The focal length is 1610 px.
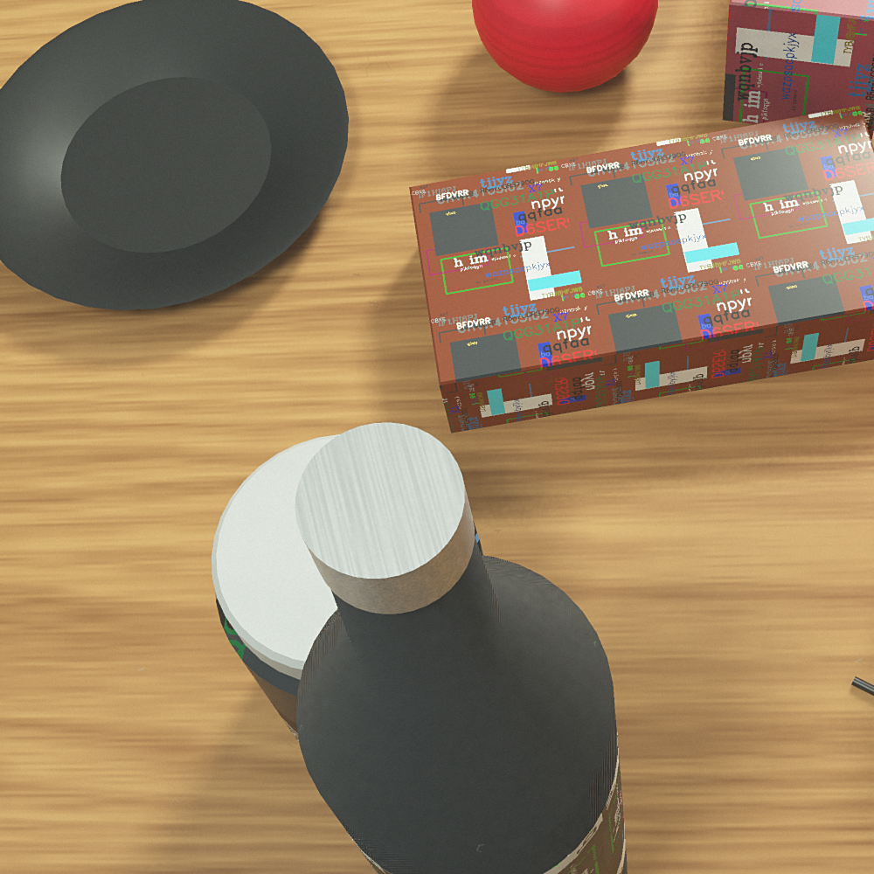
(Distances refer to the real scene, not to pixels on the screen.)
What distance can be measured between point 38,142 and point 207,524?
7.97 inches

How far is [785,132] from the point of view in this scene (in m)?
0.622

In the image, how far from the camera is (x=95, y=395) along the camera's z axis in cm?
65.4

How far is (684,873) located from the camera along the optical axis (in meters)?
0.540

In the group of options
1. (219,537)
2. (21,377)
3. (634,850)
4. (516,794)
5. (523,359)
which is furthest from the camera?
(21,377)

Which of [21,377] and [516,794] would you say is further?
[21,377]

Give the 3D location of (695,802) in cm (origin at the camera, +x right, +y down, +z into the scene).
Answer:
(8.8, 12.5, 55.0)

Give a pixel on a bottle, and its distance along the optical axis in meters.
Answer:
[448, 679], 0.324 meters

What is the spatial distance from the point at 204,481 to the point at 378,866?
0.831ft

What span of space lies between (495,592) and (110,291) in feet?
1.185

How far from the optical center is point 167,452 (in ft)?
2.092

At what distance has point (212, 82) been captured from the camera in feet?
2.348

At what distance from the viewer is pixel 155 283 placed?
65.9 centimetres

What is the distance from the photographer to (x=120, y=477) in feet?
2.084

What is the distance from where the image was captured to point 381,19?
2.381ft

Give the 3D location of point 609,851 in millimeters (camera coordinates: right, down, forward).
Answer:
(48, 115, 447)

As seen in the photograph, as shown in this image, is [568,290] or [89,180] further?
[89,180]

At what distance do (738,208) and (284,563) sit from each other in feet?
0.783
